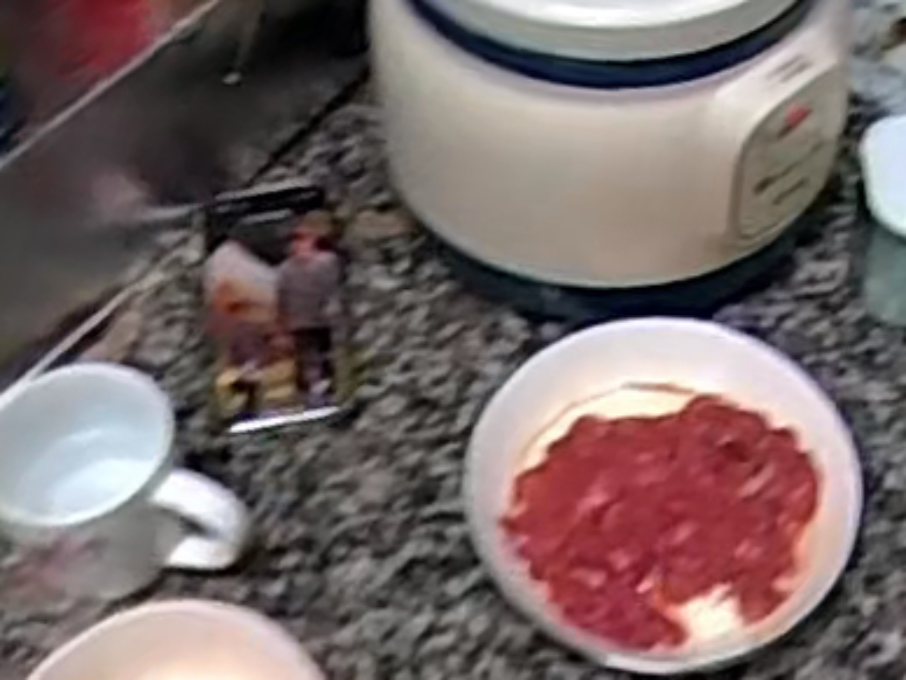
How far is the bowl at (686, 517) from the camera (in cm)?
69.8
